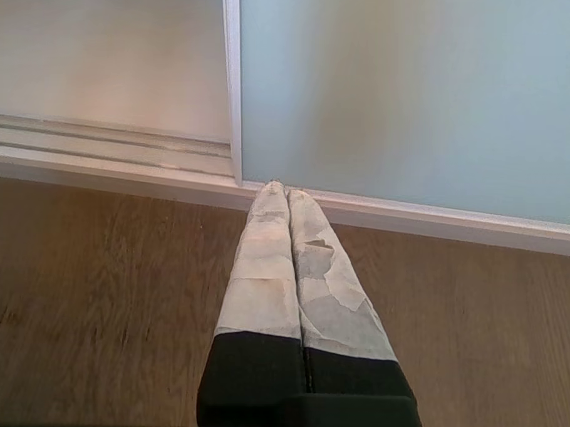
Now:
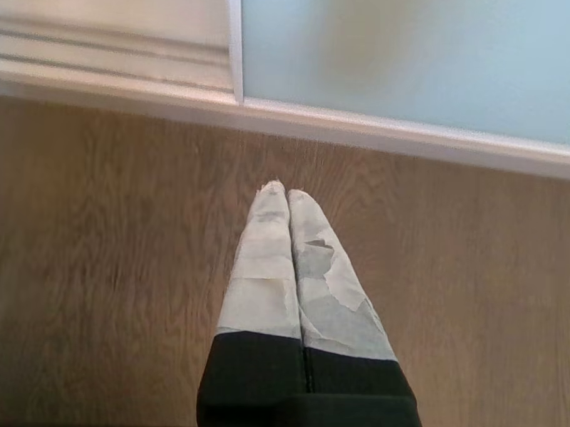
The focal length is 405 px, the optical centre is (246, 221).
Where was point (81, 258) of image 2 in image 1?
[93, 321]
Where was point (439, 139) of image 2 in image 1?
[408, 214]
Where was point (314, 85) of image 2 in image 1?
[299, 168]
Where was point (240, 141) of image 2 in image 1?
[239, 219]
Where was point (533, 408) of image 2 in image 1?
out of view
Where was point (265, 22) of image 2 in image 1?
[259, 118]
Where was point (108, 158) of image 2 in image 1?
[124, 233]
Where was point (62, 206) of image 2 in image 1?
[80, 274]
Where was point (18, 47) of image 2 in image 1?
[57, 142]
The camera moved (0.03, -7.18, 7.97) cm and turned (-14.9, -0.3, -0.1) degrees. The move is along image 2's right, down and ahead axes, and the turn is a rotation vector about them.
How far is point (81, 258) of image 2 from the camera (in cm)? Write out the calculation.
Same point in image 1: (93, 321)
Lens distortion: small
With the camera's turn undone = (93, 321) rotated by (14.9, 0.3, 0.1) degrees = (100, 213)
Disparity in y = 213 − 258 = -45 px
Pixels from centre = 213 − 221 = -8 px
Depth = (focal length × move down − pixels from centre × move ahead) / disparity = (405 × (-7.18) − (-8) × 7.97) / (-45) = (-2907.9 − (-63.76)) / (-45) = -2844.14 / (-45) = 63.2 cm
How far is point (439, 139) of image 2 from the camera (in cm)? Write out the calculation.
Same point in image 1: (408, 214)
Lens distortion: small
With the camera's turn undone = (408, 214) rotated by (14.9, 0.3, 0.1) degrees = (417, 106)
Disparity in y = 106 − 139 = -33 px
Pixels from centre = 106 − 221 = -115 px
Depth = (focal length × move down − pixels from centre × move ahead) / disparity = (405 × (-7.18) − (-115) × 7.97) / (-33) = (-2907.9 − (-916.55)) / (-33) = -1991.35 / (-33) = 60.3 cm
